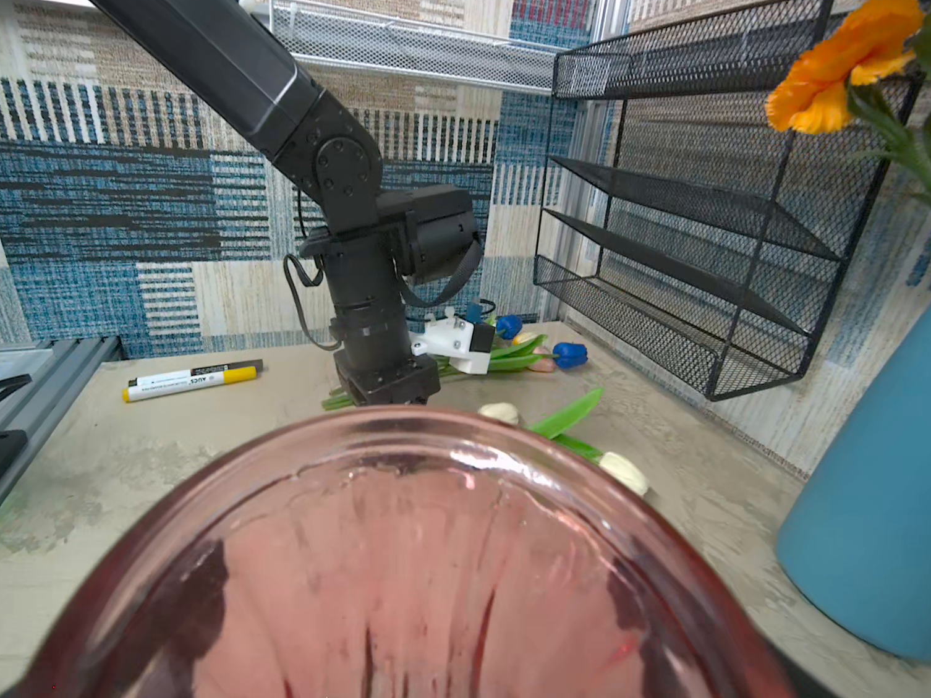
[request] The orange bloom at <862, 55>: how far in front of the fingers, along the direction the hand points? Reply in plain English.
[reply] Along the gripper's pointing direction, the orange bloom at <862, 55> lies ahead of the fingertips by 0.206 metres.
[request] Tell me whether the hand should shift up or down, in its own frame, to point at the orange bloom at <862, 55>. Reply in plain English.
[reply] For pointing at the orange bloom at <862, 55>, the required vertical shift in the gripper frame is up.
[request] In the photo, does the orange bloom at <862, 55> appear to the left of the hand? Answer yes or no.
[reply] No
